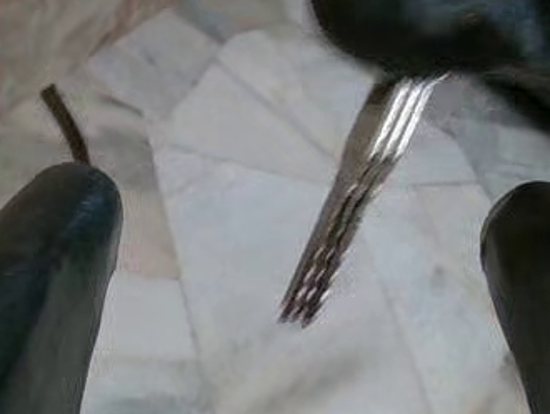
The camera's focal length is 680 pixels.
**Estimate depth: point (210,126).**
about 42.8 in

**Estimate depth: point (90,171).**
about 4.0 in

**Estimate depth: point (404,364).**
about 39.5 in

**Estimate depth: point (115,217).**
about 4.0 in

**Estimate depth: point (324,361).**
about 37.4 in

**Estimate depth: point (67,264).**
about 3.0 in

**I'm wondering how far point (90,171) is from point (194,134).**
about 38.3 in

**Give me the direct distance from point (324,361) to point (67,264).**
about 35.6 in

